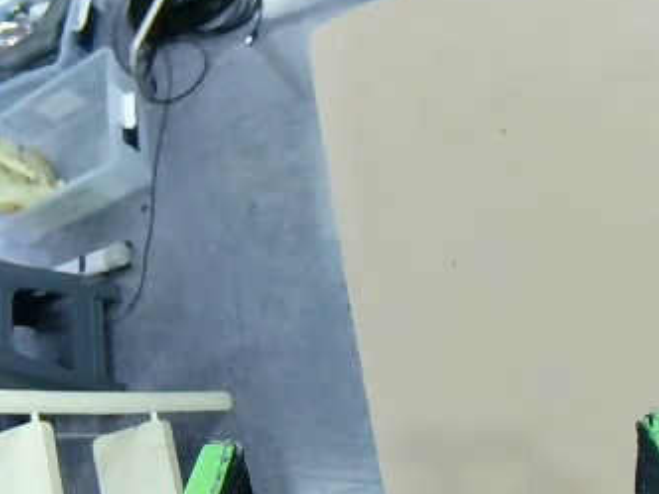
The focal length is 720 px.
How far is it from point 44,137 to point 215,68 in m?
0.597

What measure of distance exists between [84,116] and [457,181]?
1.663 meters

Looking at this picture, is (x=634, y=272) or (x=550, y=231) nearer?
(x=634, y=272)

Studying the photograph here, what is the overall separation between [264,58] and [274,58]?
0.096ft

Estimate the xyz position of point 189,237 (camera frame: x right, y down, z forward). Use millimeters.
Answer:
(-334, -24, 1694)

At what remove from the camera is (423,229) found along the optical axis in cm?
47.8

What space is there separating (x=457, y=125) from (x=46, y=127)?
5.785 feet

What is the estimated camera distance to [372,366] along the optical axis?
18.51 inches

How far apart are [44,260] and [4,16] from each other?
87.6cm

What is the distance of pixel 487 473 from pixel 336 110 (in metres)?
0.281

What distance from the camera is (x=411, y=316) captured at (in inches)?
18.36

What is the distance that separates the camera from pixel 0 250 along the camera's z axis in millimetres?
1994

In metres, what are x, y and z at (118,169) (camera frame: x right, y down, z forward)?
(-0.533, -0.193, 1.754)

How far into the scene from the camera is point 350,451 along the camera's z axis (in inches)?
53.82

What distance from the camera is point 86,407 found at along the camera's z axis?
1.313 meters

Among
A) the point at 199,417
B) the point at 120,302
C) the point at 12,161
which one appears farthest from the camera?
the point at 12,161

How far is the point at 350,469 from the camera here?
4.451ft

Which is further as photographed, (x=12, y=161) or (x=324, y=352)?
(x=12, y=161)

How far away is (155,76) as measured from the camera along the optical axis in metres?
1.920

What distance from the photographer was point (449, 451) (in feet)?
1.421

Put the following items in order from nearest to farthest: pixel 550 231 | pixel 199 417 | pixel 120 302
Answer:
pixel 550 231, pixel 199 417, pixel 120 302

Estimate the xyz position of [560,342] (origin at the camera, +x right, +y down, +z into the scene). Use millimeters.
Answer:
(140, 58, 418)

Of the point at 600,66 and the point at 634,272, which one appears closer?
the point at 634,272
